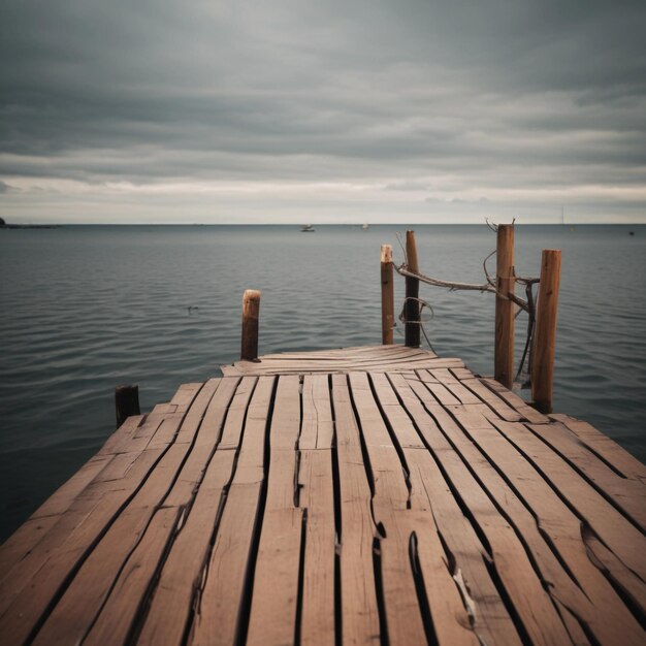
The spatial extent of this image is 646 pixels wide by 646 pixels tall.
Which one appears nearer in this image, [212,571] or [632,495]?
[212,571]

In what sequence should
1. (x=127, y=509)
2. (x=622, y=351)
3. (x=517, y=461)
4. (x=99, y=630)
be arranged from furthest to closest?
(x=622, y=351)
(x=517, y=461)
(x=127, y=509)
(x=99, y=630)

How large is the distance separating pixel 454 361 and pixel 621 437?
127 inches

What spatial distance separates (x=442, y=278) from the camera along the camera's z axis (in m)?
32.8

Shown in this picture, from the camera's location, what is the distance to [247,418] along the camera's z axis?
4465mm

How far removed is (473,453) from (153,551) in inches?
98.4

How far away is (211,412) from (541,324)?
4.21 m

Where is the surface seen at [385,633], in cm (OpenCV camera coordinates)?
(28, 139, 198)

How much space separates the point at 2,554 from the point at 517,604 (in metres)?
2.80

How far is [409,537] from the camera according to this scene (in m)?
2.58

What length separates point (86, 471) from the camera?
11.6ft

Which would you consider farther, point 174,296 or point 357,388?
point 174,296

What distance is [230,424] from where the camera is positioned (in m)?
4.32

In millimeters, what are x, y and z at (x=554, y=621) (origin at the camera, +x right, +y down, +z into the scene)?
(1066, 1374, 2035)

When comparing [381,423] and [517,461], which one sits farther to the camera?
[381,423]

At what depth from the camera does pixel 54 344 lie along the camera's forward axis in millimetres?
12633

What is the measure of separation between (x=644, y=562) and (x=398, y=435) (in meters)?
1.92

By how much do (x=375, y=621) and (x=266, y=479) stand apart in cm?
141

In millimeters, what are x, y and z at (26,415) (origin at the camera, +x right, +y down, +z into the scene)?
(-5296, 1649, 7898)

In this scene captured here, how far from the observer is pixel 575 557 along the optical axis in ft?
8.00

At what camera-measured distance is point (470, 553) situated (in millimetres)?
2455

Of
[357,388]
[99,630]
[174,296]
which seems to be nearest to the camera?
[99,630]

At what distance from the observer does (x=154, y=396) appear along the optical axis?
9.22 meters
